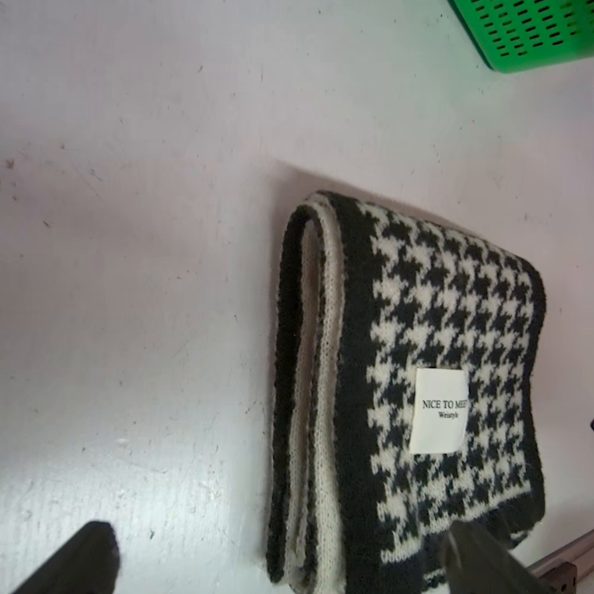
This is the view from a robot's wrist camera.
> Which ways, and how much each, should the gripper shift so its fingertips land on the bright green basket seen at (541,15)?
Move the gripper 17.9 cm right, 13.8 cm up and 26.6 cm forward.
